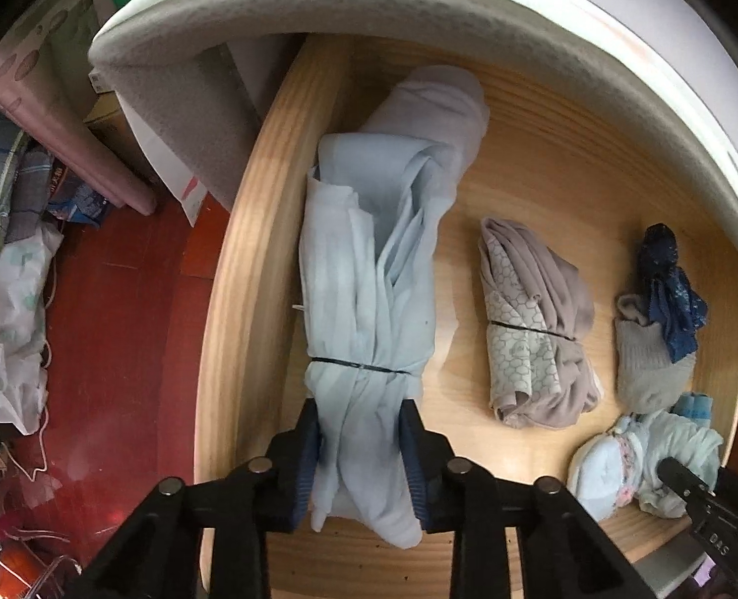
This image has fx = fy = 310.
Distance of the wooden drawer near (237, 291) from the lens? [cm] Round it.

Somewhere near 8 cm.

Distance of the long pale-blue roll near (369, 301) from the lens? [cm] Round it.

Somewhere near 10 cm.

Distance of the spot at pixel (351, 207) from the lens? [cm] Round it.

Somewhere near 10 cm.

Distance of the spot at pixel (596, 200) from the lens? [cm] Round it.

Somewhere near 18 cm.

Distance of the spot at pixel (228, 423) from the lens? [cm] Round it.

Somewhere near 8 cm.

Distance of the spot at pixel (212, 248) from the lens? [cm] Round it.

Somewhere near 48 cm.

